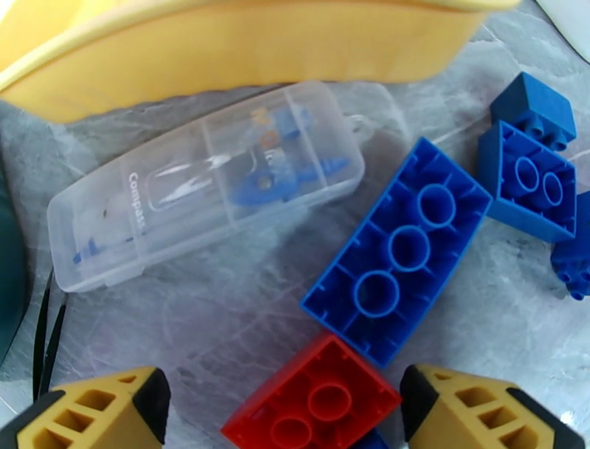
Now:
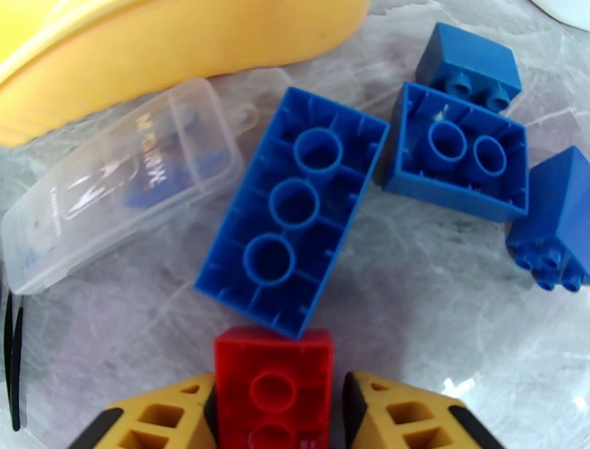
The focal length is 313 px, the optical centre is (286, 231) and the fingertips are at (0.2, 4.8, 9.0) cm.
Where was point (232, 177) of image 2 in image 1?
[355, 185]
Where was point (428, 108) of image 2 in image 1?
[511, 143]
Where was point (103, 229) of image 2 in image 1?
[205, 225]
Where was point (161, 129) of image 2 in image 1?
[280, 126]
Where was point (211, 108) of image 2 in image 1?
[333, 114]
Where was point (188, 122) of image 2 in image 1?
[307, 124]
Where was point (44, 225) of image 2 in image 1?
[117, 215]
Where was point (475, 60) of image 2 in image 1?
[548, 109]
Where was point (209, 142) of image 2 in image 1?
[334, 148]
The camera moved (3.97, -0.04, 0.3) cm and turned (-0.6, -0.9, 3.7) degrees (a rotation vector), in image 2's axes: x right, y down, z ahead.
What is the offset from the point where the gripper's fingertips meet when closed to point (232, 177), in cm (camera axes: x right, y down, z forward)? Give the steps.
In image 1: (355, 185)
Lens distortion: small
Corrected for the turn = (355, 185) rotated by (0.6, 0.9, -3.7) degrees = (357, 177)
Disparity in x = 357 − 232 = 125 px
Pixels from centre = 357 − 286 = 71 px
Depth = (focal length × move right − pixels from centre × move ahead) / disparity = (313 × 3.97 − 71 × 0.3) / 125 = (1242.61 − 21.3) / 125 = 1221.31 / 125 = 9.8 cm
Right of the camera = (x − centre x) × depth / focal length = (232 − 286) × 9.8 / 313 = -1.7 cm
Down from the camera = (y − centre y) × depth / focal length = (177 − 231) × 9.8 / 313 = -1.7 cm
Offset = (right, down, depth) − fingertips = (-1.7, -1.7, 9.8) − (0.2, 4.8, 9.0) = (-1.9, -6.5, 0.8) cm
If I closed now, would that point be between the fingertips? no
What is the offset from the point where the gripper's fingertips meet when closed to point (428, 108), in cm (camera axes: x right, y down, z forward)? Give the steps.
In image 1: (511, 143)
Lens distortion: too large to triangulate
Depth ≈ 8.5 cm
Right of the camera ≈ 4.5 cm
Down from the camera ≈ -3.9 cm
Offset = (right, down, depth) − fingertips = (4.5, -3.9, 8.5) − (0.2, 4.8, 9.0) = (4.3, -8.7, -0.5) cm
If I closed now, would that point be between the fingertips? no
